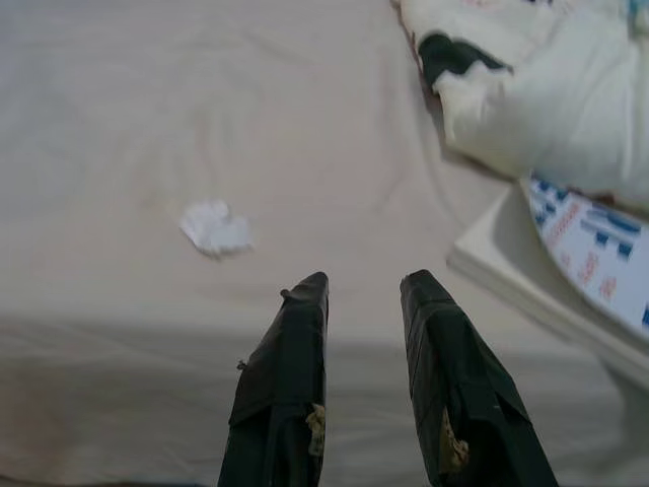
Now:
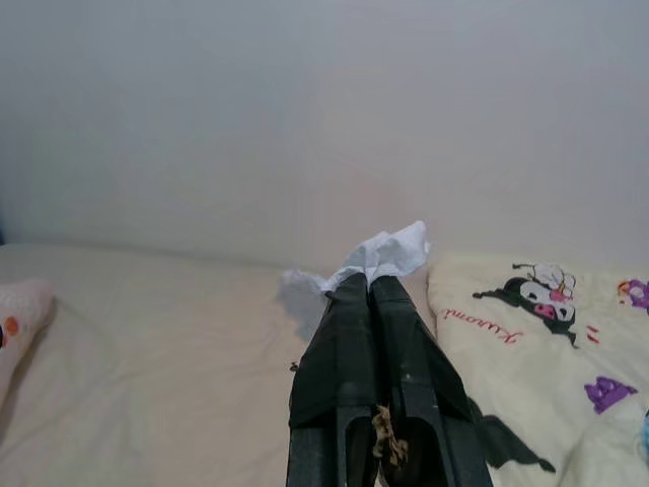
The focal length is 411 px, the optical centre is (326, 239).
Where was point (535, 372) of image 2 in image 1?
[507, 20]
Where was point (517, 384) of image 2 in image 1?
[488, 23]
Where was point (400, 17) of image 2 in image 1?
out of view
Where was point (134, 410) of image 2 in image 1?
[49, 70]
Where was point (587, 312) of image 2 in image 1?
out of view
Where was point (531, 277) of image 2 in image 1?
out of view
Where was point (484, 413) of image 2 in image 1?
[451, 39]
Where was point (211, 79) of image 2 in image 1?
out of view
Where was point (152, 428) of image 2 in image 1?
[74, 81]
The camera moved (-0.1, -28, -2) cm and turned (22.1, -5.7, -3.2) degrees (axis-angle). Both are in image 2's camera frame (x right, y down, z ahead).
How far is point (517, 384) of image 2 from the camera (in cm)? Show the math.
Same point in image 1: (488, 23)
Lens distortion: small
Corrected for the turn = (488, 23) rotated by (-22.1, 5.7, 3.2) degrees = (523, 203)
Disparity in y = 203 − 384 = -181 px
Pixels from centre = 203 − 239 = -36 px
Depth = (focal length × move down − pixels from centre × move ahead) / disparity = (411 × (-28) − (-36) × (-2)) / (-181) = (-11508 − 72) / (-181) = -11580 / (-181) = 64.0 cm
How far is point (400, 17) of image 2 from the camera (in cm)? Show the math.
Same point in image 1: out of view, so can't triangulate
Depth ≈ 81.8 cm
